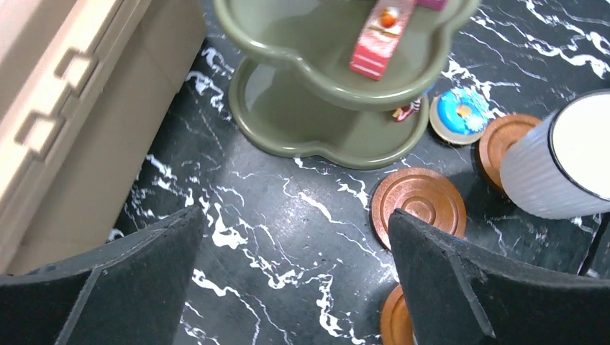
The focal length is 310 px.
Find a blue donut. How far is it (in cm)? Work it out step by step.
Position in the image: (462, 109)
Edges: (437, 111), (488, 111)
Size in the image = 488 - 437 = 51 px
Actual size ≈ 5.9 cm
Distance from the camera = focal length * actual size / size in the image = 310 * 5.9 / 51 = 35.9 cm
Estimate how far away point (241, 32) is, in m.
0.255
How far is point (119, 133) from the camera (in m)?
0.300
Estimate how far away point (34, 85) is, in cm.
18.8
